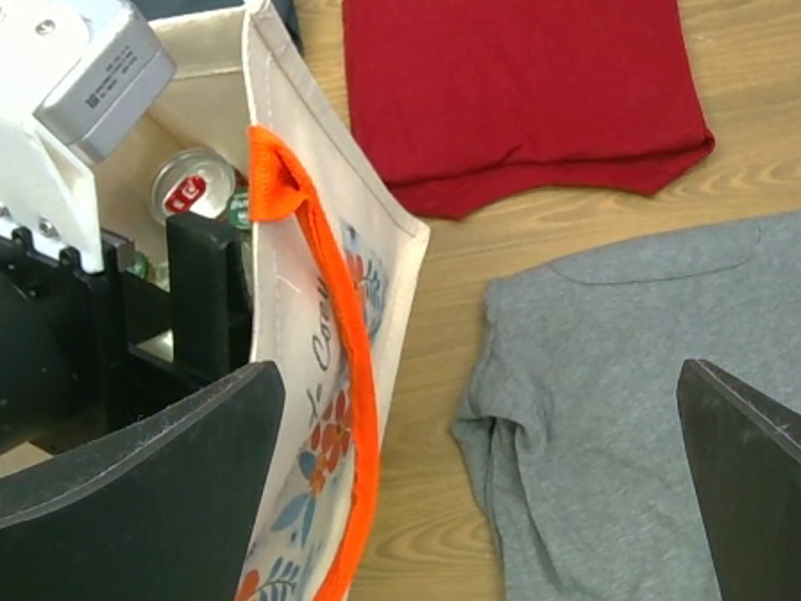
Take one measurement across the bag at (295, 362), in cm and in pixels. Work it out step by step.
True span ≈ 25.7 cm
Edge pixels: (217, 11), (346, 592)
Span in the image = √((346 − 217)² + (592 − 11)²) = 595 px
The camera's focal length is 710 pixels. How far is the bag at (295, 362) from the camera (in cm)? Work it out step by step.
Depth = focal length × true span ÷ span in the image = 710 × 25.7 ÷ 595 = 30.7 cm
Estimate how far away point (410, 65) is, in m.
0.561
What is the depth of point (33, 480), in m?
0.086
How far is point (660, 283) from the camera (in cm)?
47.5
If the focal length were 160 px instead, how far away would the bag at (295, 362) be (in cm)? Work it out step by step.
Depth = focal length × true span ÷ span in the image = 160 × 25.7 ÷ 595 = 6.9 cm
